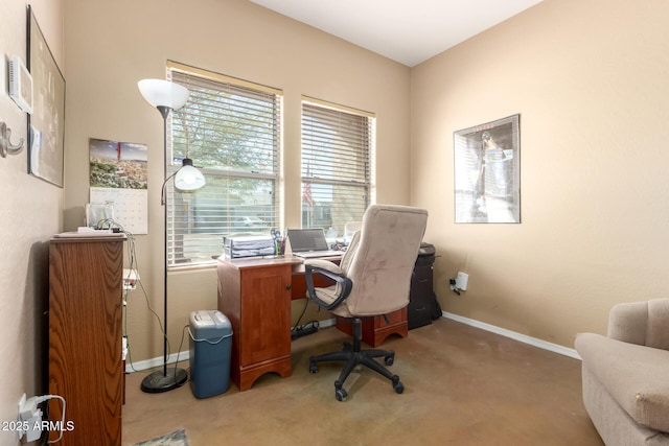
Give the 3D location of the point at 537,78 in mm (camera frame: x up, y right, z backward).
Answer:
(1261, 1777, -2629)

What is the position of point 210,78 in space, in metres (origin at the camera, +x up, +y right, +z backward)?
(1.17, -1.01, -2.45)

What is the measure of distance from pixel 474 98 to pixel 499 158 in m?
0.70

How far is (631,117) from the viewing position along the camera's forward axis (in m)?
2.14

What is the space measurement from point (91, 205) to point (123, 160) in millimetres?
379

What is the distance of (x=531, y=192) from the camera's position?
105 inches

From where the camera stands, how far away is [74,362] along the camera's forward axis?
49.7 inches

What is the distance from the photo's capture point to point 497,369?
222 centimetres

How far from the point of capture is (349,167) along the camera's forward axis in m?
3.38

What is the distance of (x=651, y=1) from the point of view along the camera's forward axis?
2.05 meters

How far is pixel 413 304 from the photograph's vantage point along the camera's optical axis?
3006 millimetres

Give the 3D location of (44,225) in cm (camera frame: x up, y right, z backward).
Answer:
(-1, -141, -146)

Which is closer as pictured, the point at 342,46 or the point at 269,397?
the point at 269,397

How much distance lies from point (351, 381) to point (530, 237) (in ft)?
6.58

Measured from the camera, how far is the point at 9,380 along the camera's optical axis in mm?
1031

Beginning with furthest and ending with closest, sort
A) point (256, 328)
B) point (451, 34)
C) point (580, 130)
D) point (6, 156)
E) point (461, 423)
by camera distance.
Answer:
point (451, 34) > point (580, 130) > point (256, 328) > point (461, 423) > point (6, 156)

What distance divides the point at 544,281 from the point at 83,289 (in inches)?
126

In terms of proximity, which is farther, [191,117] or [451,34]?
[451,34]

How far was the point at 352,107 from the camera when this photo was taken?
329cm

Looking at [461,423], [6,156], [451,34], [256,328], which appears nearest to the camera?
[6,156]

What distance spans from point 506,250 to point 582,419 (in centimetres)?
149

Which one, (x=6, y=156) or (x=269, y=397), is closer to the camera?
(x=6, y=156)

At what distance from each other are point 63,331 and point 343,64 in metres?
3.15
